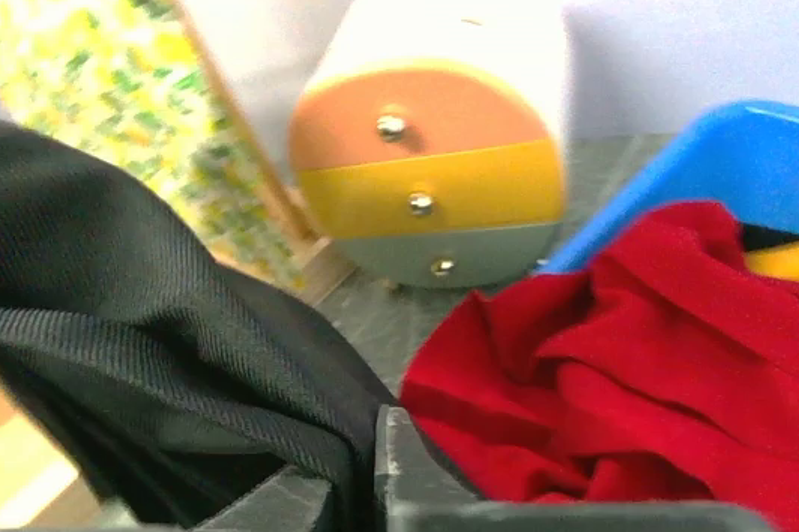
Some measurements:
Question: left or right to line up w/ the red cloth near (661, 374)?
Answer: right

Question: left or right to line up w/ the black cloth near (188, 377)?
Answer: left

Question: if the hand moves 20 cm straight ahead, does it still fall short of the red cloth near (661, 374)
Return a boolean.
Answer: False

